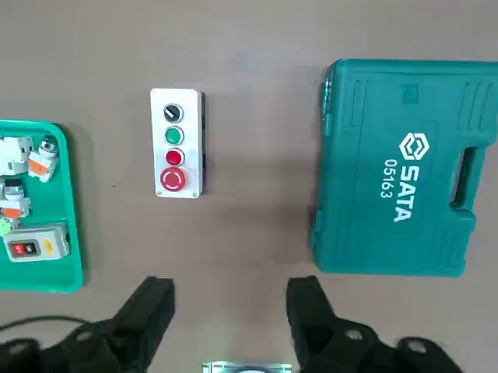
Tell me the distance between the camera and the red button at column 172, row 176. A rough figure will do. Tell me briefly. Estimated at 472 mm.
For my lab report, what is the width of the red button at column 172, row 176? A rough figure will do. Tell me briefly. Probably around 37 mm.
